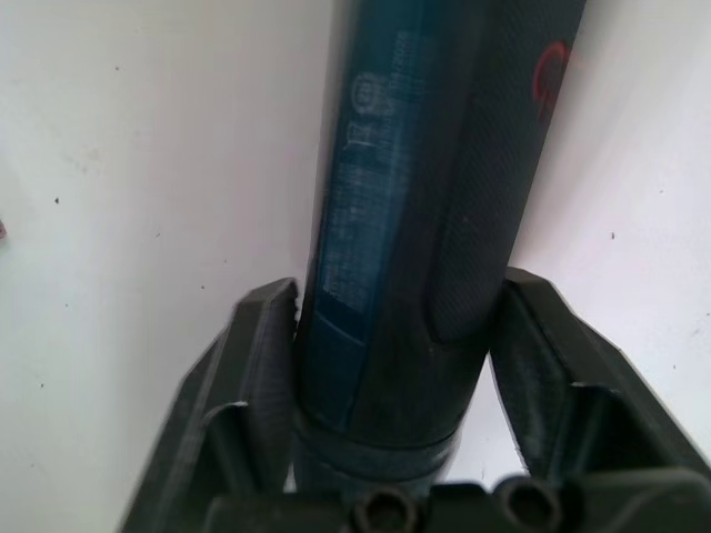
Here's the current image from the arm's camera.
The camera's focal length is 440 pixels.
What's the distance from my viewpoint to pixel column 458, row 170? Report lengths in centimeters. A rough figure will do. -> Approximately 6 centimeters
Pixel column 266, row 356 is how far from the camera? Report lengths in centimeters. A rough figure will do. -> Approximately 7 centimeters
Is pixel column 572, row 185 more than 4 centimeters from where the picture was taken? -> Yes
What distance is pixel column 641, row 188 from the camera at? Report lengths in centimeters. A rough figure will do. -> Approximately 9 centimeters
